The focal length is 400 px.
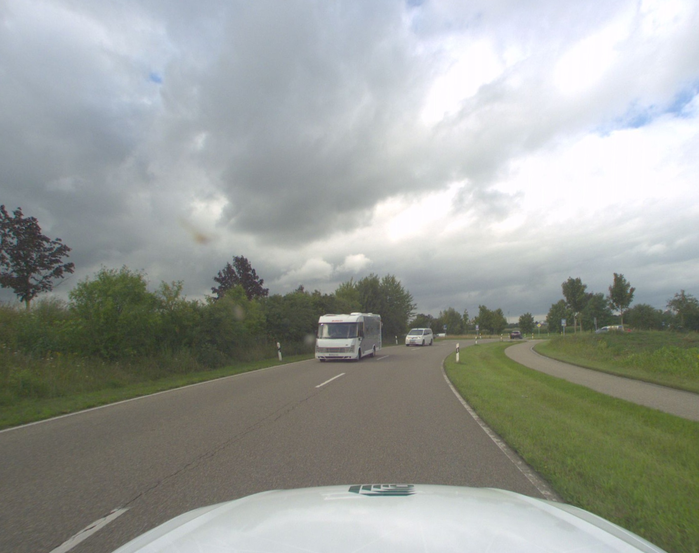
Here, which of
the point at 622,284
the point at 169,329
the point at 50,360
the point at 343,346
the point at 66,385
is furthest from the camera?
the point at 622,284

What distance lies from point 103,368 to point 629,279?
53.8 m

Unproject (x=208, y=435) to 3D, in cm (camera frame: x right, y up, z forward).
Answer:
(-208, -235, 586)

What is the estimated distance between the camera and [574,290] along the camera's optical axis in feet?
147

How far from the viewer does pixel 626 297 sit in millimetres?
46329

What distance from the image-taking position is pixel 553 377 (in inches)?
482

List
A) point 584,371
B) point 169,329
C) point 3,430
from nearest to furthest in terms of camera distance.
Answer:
point 3,430, point 584,371, point 169,329

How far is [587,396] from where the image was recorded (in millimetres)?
8893

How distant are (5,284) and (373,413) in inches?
744

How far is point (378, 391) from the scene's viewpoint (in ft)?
33.0

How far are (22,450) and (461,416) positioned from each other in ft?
21.4

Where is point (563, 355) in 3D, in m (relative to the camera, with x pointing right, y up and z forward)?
(12.86, -4.66, 22.82)

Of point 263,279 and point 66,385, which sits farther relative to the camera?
point 263,279

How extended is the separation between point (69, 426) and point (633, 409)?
33.0 ft

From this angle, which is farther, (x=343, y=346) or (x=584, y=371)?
(x=343, y=346)

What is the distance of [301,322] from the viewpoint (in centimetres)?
2918

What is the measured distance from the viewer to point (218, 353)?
1801 cm

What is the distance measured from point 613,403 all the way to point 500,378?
16.6 feet

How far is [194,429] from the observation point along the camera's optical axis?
6.18 m

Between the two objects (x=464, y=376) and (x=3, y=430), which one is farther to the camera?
(x=464, y=376)

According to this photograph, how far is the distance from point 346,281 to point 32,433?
49.5m

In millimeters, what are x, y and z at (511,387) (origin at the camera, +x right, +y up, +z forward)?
(4580, -3060, 10674)

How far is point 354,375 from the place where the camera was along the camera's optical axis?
13975 mm
